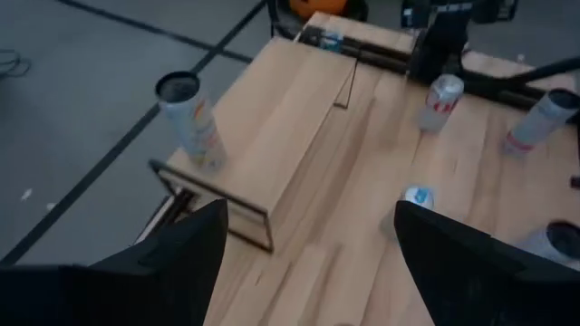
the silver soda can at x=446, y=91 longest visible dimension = 13 cm
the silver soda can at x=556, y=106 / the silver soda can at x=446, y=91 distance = 19 cm
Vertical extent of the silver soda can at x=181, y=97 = 30 cm
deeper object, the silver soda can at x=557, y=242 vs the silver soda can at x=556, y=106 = the silver soda can at x=556, y=106
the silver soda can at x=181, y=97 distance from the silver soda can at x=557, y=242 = 53 cm
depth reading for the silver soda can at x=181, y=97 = 34 cm
